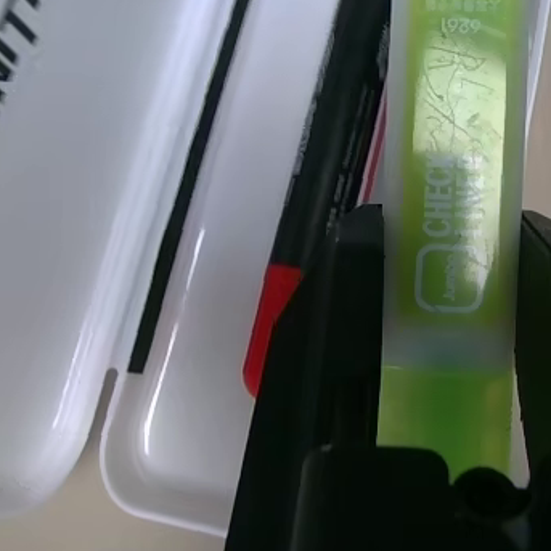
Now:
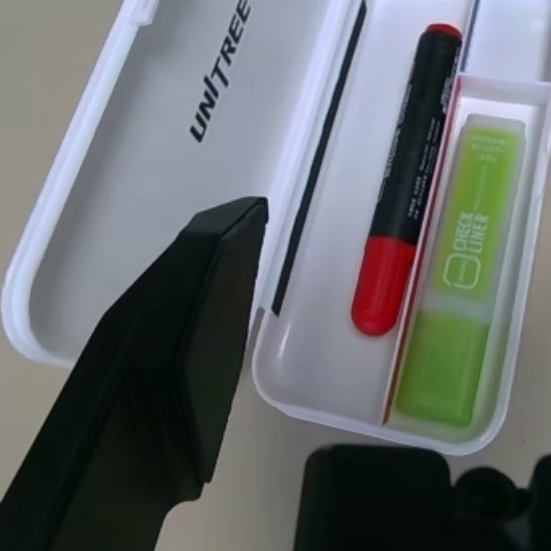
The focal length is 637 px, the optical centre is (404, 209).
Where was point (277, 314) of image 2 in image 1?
[139, 373]
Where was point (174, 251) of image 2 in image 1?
on the gripper
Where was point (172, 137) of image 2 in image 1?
out of view
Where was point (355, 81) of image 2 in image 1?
[257, 23]
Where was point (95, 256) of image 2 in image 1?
out of view
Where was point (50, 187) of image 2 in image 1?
out of view
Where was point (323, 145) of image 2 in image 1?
[209, 119]
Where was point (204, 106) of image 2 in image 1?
out of view
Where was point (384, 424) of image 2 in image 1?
hidden
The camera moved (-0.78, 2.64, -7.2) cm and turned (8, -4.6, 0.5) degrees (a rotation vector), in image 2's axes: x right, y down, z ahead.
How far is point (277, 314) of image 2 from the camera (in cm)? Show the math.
In image 1: (139, 373)
Lens distortion: small
Corrected for the turn = (139, 373) rotated by (-8, 4.6, -0.5) degrees = (188, 468)
Shift in y = 468 - 314 = 154 px
Pixels from centre = 468 - 209 = 259 px
Depth = (focal length * move down - pixels from centre * move ahead) / shift = (637 * 2.64 - 259 * (-7.2)) / 154 = (1681.68 - (-1864.8)) / 154 = 3546.48 / 154 = 23.0 cm
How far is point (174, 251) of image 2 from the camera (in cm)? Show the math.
In image 1: it moves with the camera, so can't triangulate
Depth ~ 9.7 cm
